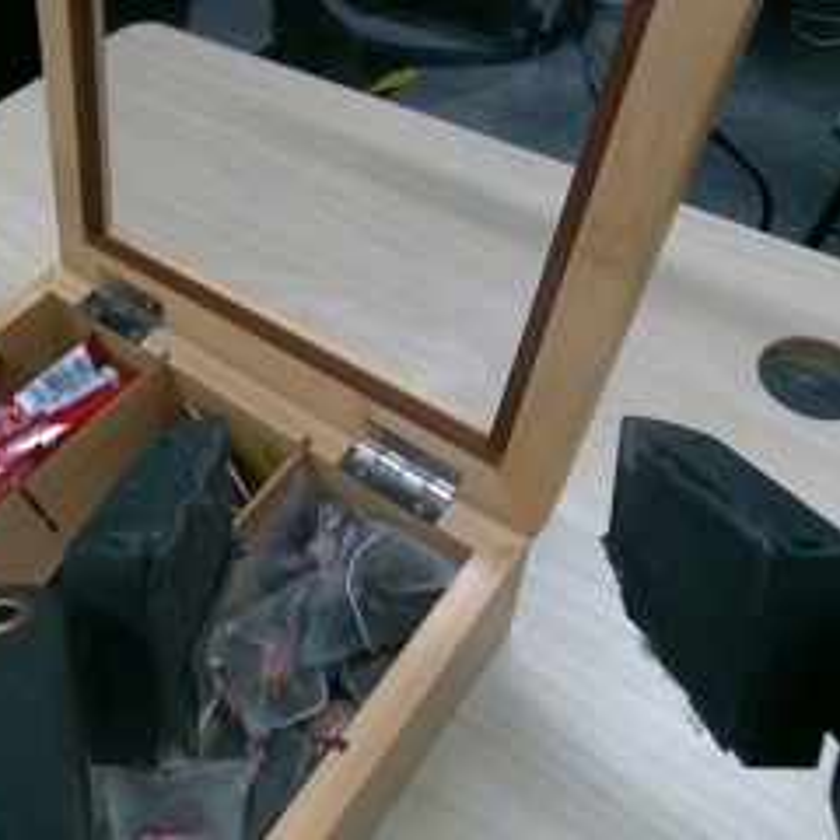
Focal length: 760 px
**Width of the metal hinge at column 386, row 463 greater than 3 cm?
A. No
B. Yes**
A. No

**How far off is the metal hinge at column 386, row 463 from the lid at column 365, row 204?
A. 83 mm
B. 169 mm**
A. 83 mm

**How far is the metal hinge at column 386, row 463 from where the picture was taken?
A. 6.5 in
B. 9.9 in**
B. 9.9 in

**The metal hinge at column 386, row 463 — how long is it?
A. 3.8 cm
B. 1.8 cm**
A. 3.8 cm

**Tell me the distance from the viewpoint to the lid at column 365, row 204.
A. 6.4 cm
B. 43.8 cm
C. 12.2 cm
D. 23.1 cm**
D. 23.1 cm

